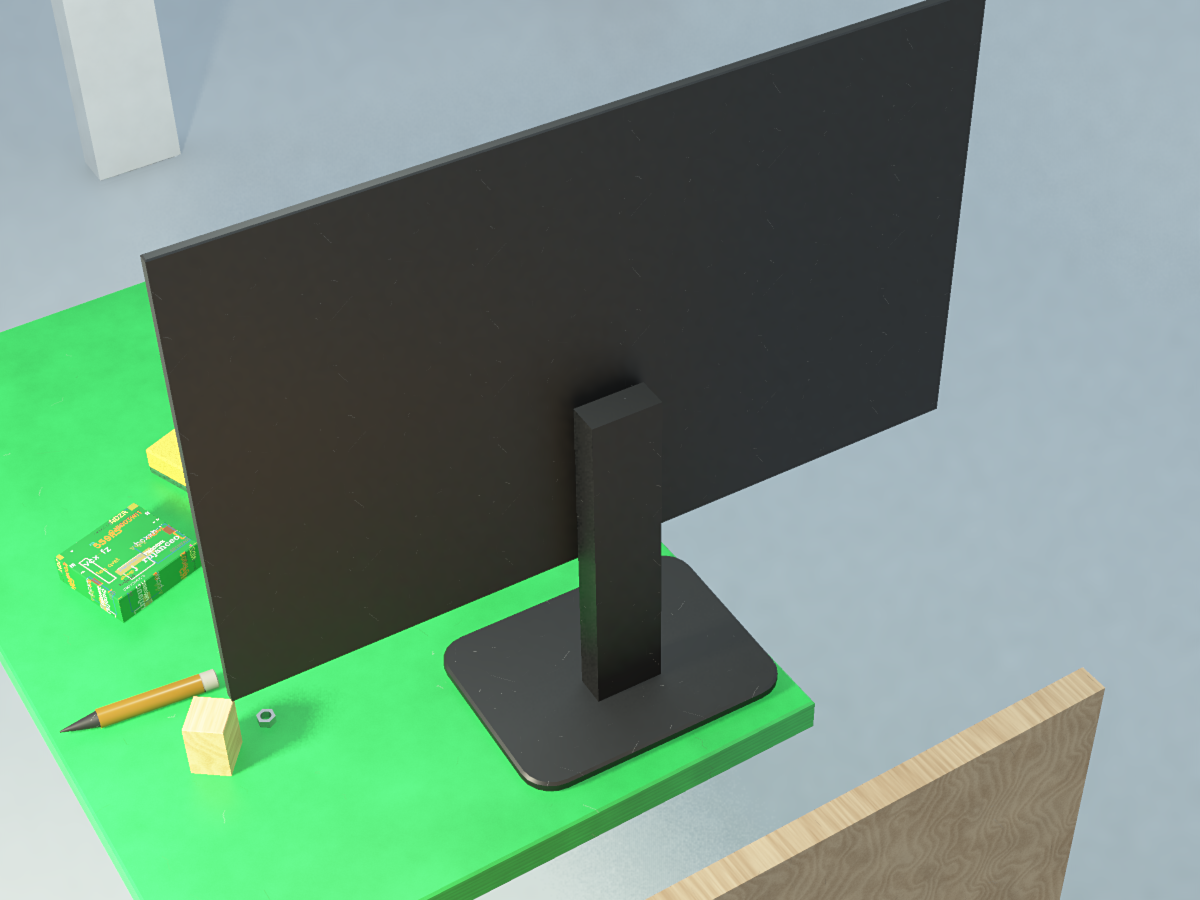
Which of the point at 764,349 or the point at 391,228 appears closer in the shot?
the point at 391,228

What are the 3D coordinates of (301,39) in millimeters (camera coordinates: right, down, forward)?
(-510, -701, 3531)

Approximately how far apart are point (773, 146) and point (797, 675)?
1162 mm

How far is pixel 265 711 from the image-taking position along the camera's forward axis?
1.557 metres

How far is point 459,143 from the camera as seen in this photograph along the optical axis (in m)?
3.278

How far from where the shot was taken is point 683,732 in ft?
5.046

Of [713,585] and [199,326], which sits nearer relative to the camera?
[199,326]

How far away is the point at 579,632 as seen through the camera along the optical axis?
1610 millimetres

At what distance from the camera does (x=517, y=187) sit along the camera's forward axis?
125.8 centimetres

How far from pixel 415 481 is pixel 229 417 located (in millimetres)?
157

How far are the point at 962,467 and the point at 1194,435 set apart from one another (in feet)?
1.043

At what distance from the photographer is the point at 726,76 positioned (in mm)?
1293

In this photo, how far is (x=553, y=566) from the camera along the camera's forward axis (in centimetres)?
147.9

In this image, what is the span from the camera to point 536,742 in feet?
5.006

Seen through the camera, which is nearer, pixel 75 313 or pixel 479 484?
pixel 479 484

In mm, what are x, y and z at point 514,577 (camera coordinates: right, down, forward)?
(-61, 90, 1464)

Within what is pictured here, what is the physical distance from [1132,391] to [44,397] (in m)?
1.536
